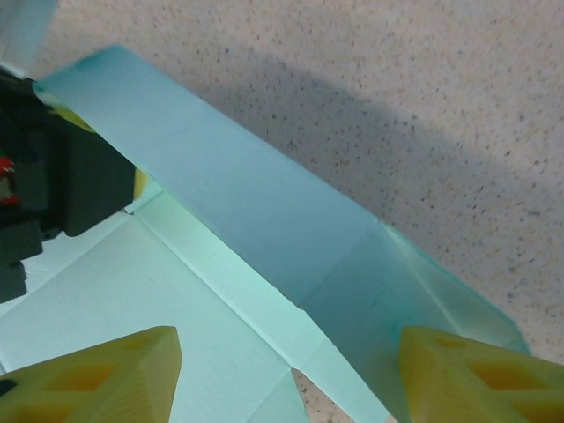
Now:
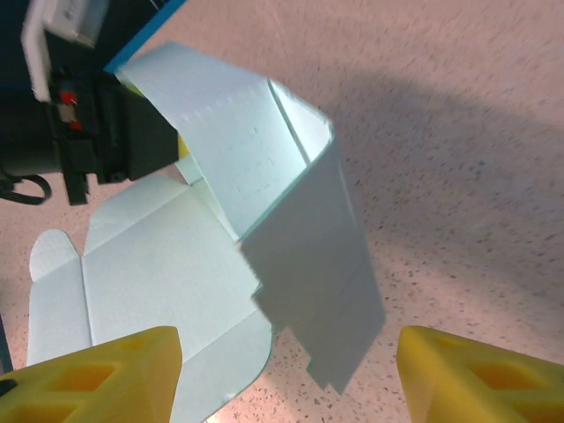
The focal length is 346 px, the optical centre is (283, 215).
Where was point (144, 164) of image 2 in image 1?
moved
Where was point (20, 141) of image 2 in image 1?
moved
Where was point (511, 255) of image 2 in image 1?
[451, 209]
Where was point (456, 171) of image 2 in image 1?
[391, 126]
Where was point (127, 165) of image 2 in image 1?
moved
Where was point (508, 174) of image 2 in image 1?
[440, 129]
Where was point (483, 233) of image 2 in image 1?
[424, 190]
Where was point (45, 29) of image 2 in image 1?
moved
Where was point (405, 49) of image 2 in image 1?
out of view
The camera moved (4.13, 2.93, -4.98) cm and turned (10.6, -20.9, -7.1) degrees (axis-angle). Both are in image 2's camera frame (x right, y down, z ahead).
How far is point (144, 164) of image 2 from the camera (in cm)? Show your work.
Match in image 1: it moved, so can't triangulate
Depth ≈ 23.4 cm
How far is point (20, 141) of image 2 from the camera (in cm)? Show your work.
Match in image 1: it moved, so can't triangulate
Depth ≈ 19.6 cm
